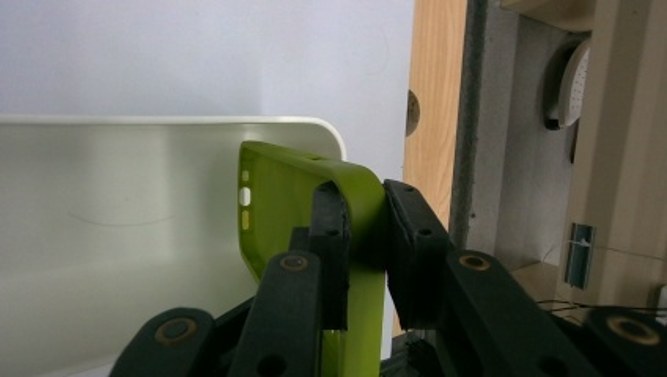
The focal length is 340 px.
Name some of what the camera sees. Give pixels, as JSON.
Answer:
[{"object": "lime-green phone case", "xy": [287, 212]}]

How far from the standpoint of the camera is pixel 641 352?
0.051m

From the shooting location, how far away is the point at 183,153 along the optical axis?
22.0 cm

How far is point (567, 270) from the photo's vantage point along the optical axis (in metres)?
1.152

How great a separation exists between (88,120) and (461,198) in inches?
55.09

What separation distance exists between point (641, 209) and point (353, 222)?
4.181ft

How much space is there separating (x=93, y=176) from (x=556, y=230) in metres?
2.133

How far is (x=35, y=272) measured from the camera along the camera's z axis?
0.188 meters

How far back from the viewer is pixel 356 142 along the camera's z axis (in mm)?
291

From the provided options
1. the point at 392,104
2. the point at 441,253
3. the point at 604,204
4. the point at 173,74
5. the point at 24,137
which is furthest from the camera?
the point at 604,204

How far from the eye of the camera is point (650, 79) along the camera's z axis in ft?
3.212

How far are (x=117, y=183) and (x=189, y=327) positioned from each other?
0.181 meters

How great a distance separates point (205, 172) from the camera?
0.229 m

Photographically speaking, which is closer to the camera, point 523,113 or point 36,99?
point 36,99

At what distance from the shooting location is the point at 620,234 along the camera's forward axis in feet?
3.370

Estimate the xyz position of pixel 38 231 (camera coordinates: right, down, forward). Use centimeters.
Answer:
(-16.2, 2.4, 18.6)

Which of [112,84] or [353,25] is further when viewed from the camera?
[353,25]

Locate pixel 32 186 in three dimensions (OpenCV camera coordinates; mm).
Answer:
(-161, -1, 182)
